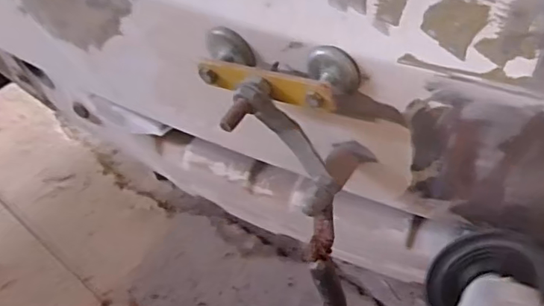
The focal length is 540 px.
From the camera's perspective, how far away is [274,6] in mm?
346

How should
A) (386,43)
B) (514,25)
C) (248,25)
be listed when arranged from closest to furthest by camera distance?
1. (514,25)
2. (386,43)
3. (248,25)

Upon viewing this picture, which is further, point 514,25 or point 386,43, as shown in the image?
point 386,43

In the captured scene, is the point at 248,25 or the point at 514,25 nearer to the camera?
the point at 514,25

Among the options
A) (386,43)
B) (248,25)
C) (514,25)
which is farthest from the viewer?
(248,25)

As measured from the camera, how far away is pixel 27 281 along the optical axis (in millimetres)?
1163

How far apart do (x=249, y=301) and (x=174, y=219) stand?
0.277 meters

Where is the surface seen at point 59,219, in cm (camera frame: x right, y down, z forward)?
(-44.4, 15.1, 126.5)

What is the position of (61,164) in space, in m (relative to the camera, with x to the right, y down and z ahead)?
(-0.470, 0.037, 1.373)

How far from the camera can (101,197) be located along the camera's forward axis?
4.306 feet

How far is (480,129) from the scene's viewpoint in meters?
0.311

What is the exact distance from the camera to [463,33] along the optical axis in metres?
0.293

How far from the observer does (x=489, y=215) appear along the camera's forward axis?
36.0 centimetres

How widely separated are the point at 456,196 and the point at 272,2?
0.569ft

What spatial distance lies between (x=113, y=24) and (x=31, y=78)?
0.409 metres

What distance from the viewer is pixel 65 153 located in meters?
1.388

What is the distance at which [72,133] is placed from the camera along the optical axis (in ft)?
5.024

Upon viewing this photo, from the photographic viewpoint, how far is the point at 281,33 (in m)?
0.349

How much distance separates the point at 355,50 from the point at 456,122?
7.4cm

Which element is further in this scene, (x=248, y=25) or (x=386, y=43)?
(x=248, y=25)

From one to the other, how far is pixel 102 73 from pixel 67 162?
911 millimetres

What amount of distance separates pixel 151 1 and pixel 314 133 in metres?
0.143

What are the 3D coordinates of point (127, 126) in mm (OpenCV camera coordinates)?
(-130, -22, 556)
